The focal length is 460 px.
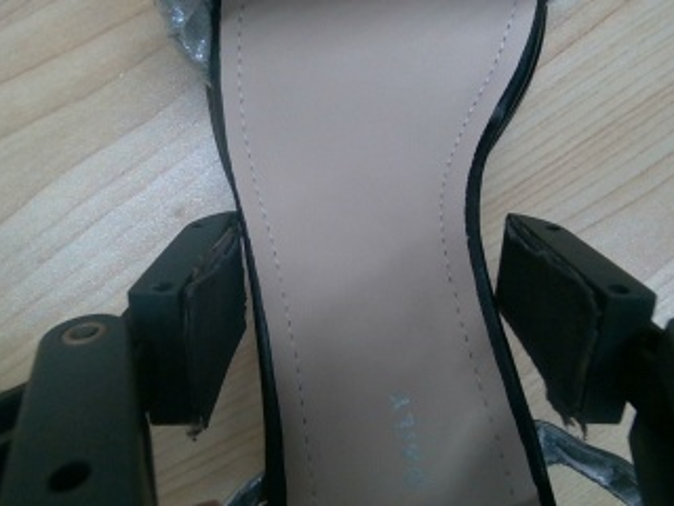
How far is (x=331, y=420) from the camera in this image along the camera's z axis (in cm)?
8.5

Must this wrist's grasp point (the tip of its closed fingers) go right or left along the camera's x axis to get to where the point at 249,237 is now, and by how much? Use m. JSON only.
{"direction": "left", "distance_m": 0.023}

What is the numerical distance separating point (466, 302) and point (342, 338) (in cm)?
2.6

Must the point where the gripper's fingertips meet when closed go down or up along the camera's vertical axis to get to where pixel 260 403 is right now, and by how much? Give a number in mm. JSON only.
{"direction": "down", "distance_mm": 46}

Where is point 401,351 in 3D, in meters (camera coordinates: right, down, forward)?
(0.013, 0.019, 0.088)

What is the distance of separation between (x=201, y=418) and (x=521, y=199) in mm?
99

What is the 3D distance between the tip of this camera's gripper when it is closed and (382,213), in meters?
0.010

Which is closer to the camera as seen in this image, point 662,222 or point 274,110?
point 274,110

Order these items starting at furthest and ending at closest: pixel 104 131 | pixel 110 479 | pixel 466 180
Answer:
pixel 104 131, pixel 466 180, pixel 110 479

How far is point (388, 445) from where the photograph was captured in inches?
3.29

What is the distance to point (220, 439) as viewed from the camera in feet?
0.410

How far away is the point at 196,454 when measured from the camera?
12.5 centimetres

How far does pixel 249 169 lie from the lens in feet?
0.338

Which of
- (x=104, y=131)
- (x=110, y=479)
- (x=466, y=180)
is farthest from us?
(x=104, y=131)

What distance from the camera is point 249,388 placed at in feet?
0.410

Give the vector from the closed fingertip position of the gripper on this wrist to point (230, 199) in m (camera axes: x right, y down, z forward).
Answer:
(-0.035, -0.010, 0.016)

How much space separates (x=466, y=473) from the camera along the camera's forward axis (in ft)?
0.269

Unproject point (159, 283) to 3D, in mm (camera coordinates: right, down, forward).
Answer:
(-29, 5, 75)

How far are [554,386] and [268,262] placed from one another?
6.0 cm

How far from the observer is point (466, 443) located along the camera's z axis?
83mm

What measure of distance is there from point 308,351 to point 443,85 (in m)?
0.070

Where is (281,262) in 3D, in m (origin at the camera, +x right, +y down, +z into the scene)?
(-0.011, 0.002, 0.095)

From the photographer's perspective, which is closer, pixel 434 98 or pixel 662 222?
pixel 434 98

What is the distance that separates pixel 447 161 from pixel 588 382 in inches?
2.11

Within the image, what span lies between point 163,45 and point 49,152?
0.041 m

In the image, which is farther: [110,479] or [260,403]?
[260,403]

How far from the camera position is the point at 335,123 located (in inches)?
4.17
